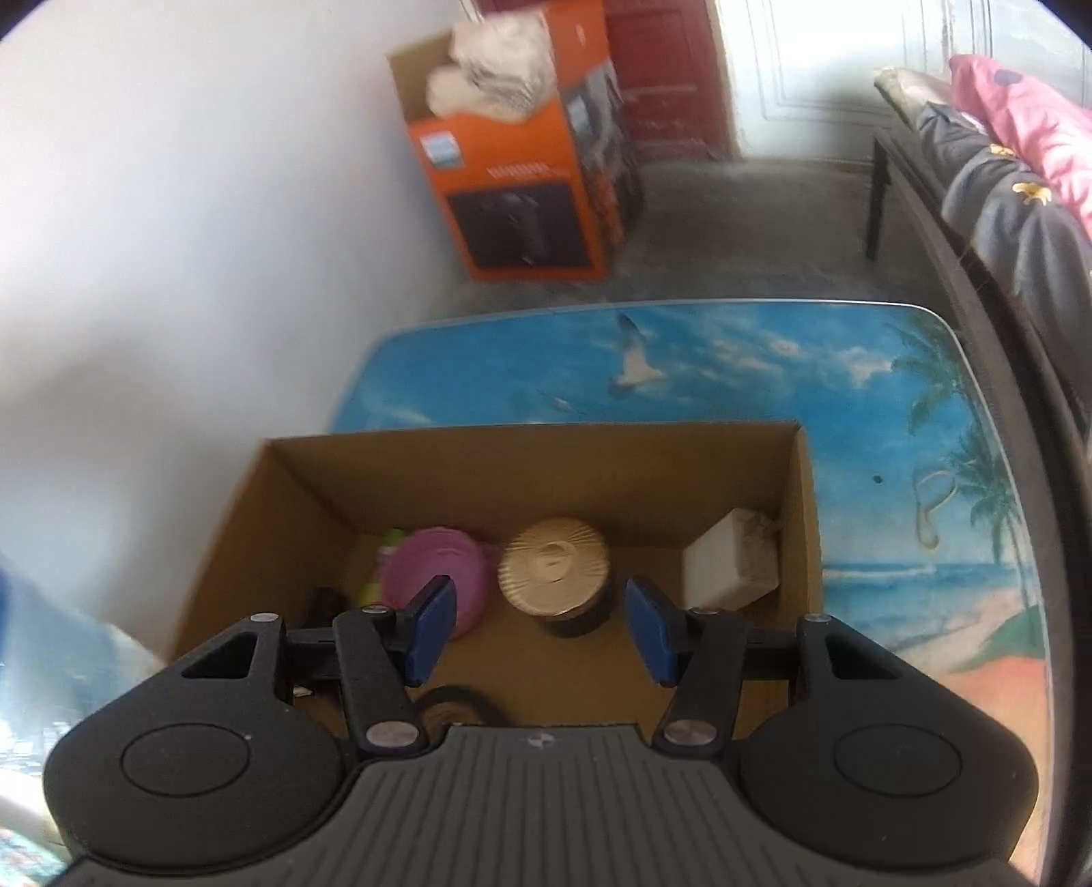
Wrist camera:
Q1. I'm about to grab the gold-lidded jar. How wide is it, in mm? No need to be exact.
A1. 61 mm

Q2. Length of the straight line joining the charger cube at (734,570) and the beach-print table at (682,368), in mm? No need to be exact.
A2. 201 mm

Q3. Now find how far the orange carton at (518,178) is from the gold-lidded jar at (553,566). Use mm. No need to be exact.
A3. 1089 mm

